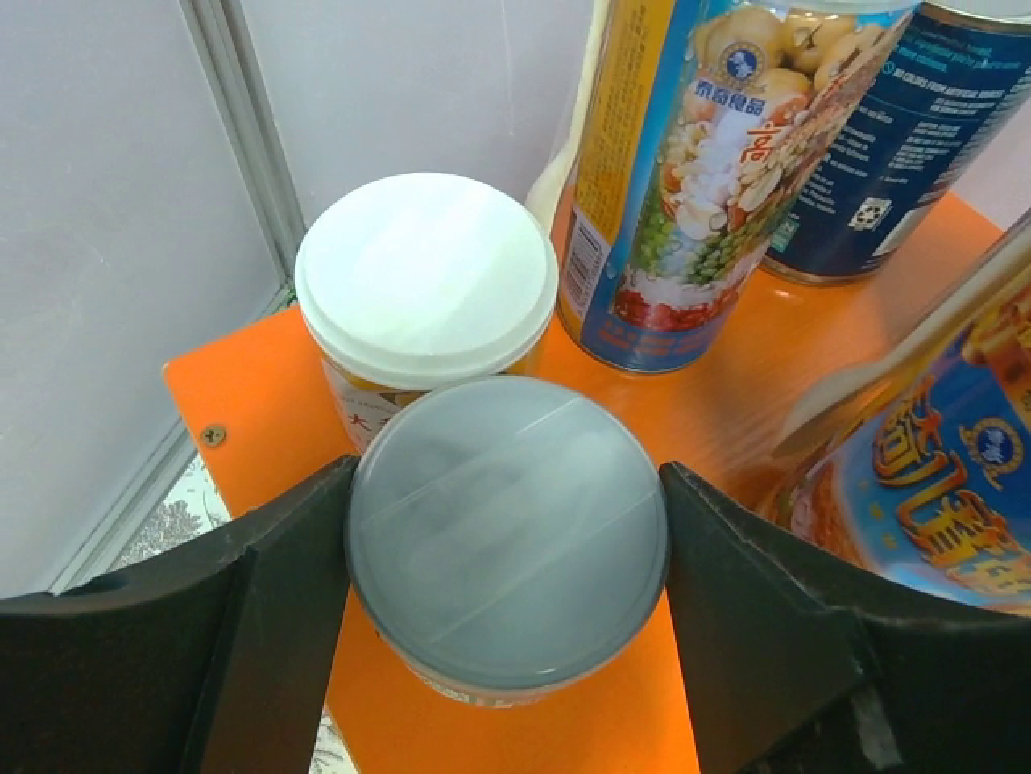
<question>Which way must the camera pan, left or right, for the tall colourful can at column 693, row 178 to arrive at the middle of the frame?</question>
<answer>right</answer>
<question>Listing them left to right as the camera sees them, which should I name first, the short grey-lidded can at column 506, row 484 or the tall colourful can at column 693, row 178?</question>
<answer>the short grey-lidded can</answer>
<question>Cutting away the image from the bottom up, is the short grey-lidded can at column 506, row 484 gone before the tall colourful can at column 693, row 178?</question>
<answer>yes</answer>
